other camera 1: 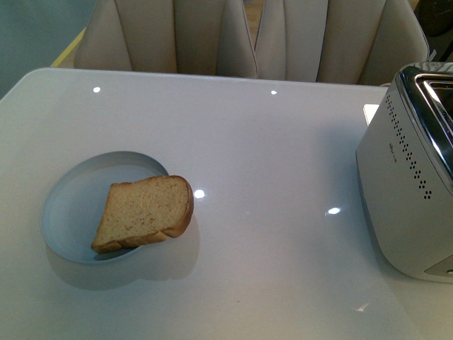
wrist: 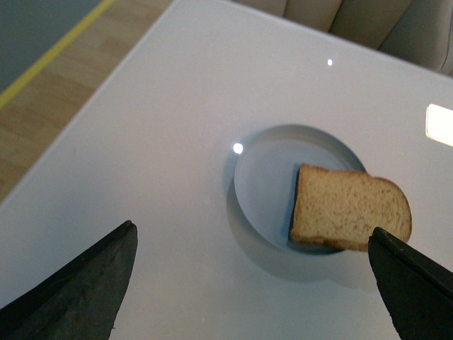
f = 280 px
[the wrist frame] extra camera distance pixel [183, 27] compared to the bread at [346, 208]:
8.4 inches
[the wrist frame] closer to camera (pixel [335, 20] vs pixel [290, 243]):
Pixel [290, 243]
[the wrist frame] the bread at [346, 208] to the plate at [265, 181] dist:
4.5 inches
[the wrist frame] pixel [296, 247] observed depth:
14.1 inches
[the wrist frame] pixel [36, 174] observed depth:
15.1 inches
